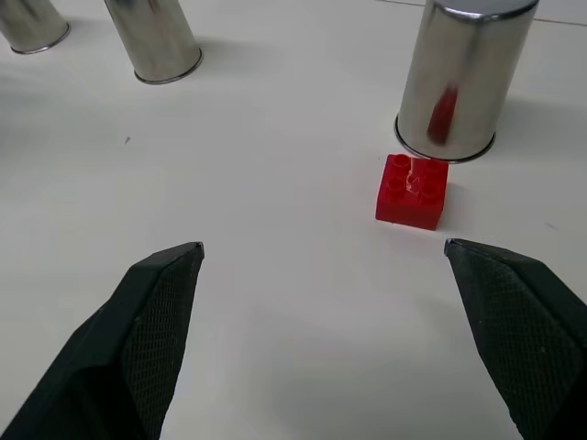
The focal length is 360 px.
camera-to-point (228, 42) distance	12.3 inches
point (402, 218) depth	7.4 inches
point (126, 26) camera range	10.2 inches
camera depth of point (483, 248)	3.5 inches
